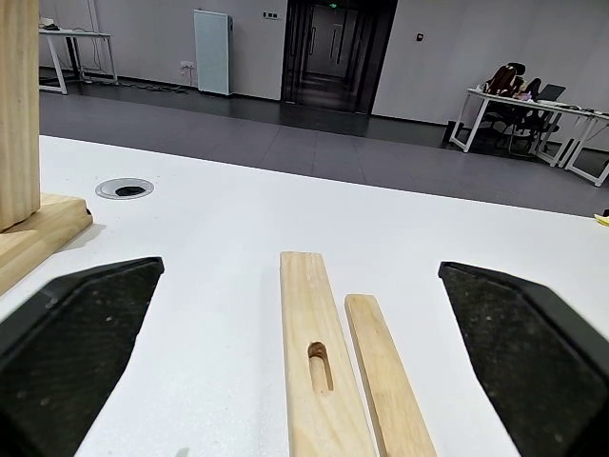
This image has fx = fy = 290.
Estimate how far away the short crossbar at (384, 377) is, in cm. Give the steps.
Actual size ≈ 2.6 cm
Opposite edges: (364, 385), (405, 371)
Size in pixels = √((405 - 364)² + (385 - 371)²) = 43 px
Depth = focal length · actual size / size in pixels = 290 · 2.6 / 43 = 17.5 cm
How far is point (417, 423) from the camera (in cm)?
14.5
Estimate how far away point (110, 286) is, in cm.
7.1
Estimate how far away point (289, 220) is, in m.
0.33
